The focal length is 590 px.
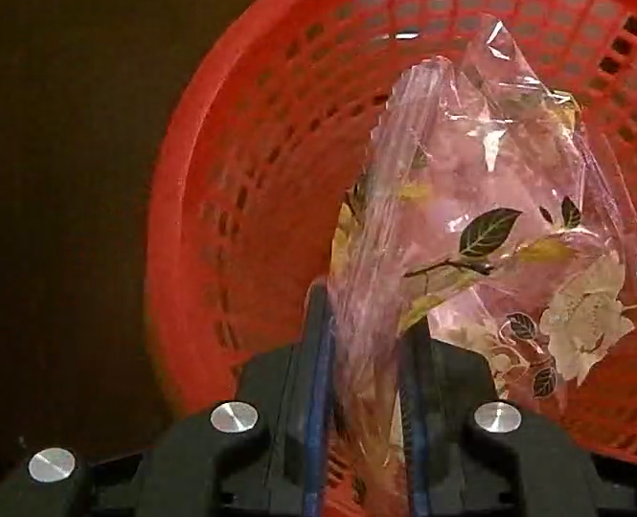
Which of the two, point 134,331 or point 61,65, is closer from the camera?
point 134,331

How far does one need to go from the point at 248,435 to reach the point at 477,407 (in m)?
0.032

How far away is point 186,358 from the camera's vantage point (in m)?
0.143

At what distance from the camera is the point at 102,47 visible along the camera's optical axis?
818mm

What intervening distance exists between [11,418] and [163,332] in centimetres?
68.4

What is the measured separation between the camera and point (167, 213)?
0.503 feet

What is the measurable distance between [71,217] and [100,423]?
273 millimetres

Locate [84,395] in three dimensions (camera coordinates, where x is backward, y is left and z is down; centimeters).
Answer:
(-68.9, 29.2, 18.0)

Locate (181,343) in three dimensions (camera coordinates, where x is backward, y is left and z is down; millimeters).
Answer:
(-144, 34, 22)

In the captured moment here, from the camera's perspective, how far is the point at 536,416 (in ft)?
0.255

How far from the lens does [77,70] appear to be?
0.810 m

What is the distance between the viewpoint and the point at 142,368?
2.274ft

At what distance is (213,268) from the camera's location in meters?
0.169

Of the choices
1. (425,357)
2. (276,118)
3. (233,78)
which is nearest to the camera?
(425,357)

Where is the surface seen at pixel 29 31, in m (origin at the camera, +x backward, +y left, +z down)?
(-0.840, 0.489, -0.353)

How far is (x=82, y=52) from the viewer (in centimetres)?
81.8

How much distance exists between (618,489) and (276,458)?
0.153ft

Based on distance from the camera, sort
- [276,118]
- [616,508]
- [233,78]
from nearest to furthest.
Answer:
[616,508] < [233,78] < [276,118]

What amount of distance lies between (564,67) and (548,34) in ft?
0.054

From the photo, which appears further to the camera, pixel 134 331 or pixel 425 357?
pixel 134 331

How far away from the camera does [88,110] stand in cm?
78.9

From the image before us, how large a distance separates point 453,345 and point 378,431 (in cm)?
2.2

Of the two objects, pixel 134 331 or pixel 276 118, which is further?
pixel 134 331
